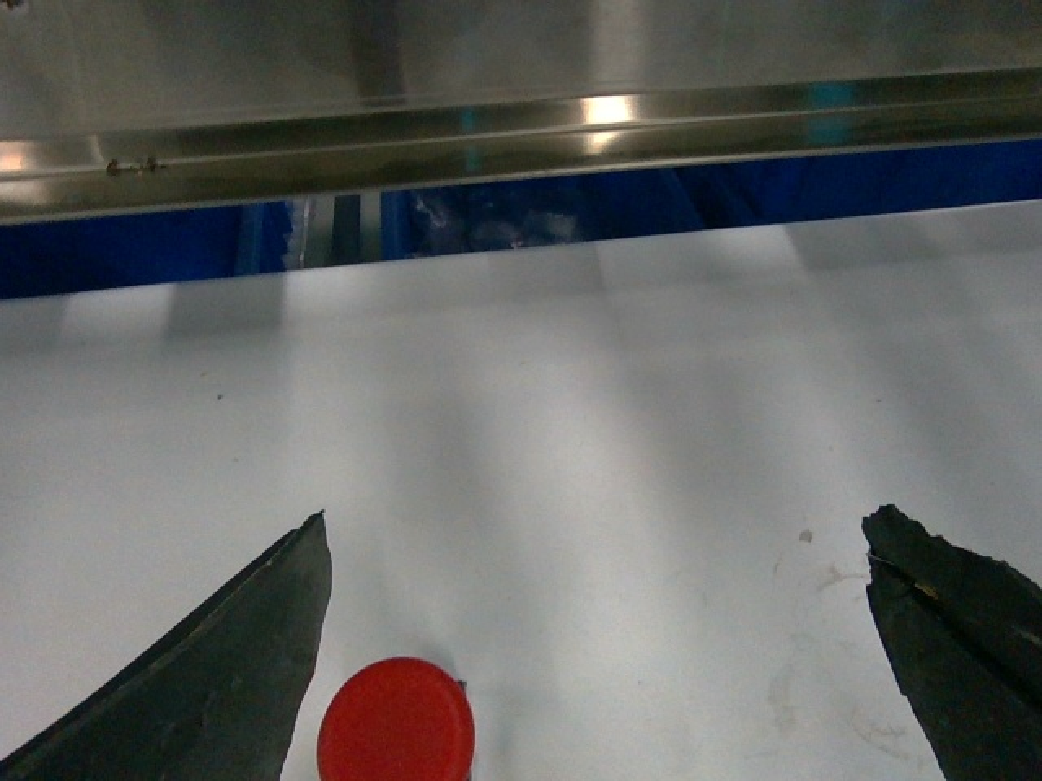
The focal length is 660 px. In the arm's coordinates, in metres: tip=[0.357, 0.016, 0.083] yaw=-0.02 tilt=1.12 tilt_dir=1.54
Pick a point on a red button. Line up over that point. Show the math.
Red button: pixel (396, 719)
Spot straight below the gripper: (555, 710)
Gap right in the picture ~ -0.041 m
Gap up in the picture ~ -0.013 m
Picture right, in the arm's axes = (cos(yaw), sin(yaw)) = (cos(-0.02), sin(-0.02)) = (1.000, -0.020)
Picture up, in the arm's axes = (-sin(yaw), cos(yaw)) = (0.020, 1.000)
Move = gap right * picture right + gap up * picture up = -0.041 * (1.000, -0.020) + (-0.013) * (0.020, 1.000) = (-0.041, -0.012) m
Goal = tip + move = (0.357, 0.016) + (-0.041, -0.012) = (0.316, 0.004) m
Length of the move = sqrt((-0.041)**2 + (-0.012)**2) = 0.043 m
Already lined up (within 0.02 m)? 0.043 >= 0.02, so no
